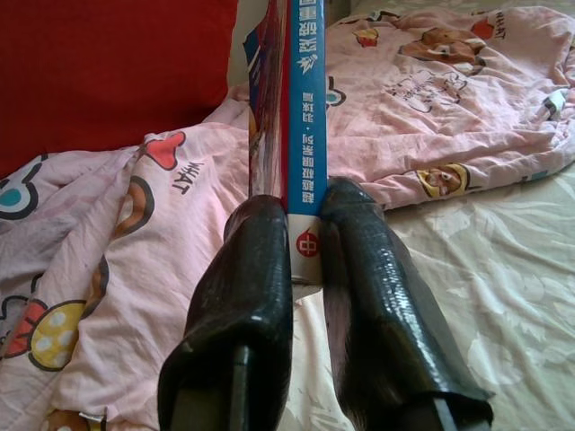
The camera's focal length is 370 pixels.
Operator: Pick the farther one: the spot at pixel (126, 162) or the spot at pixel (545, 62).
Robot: the spot at pixel (545, 62)
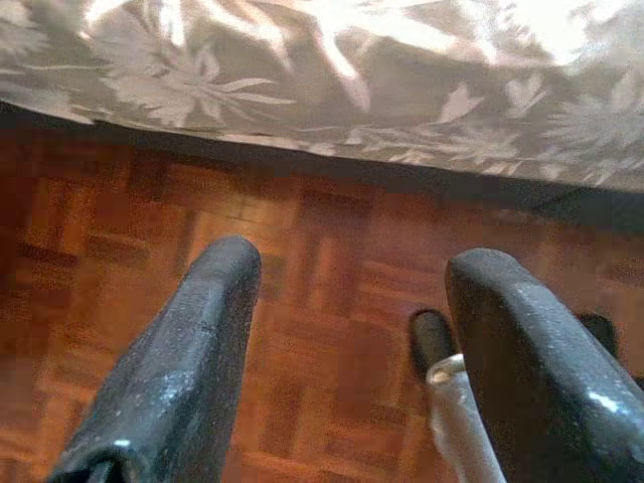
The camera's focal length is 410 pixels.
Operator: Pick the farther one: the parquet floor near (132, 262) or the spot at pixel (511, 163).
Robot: the parquet floor near (132, 262)
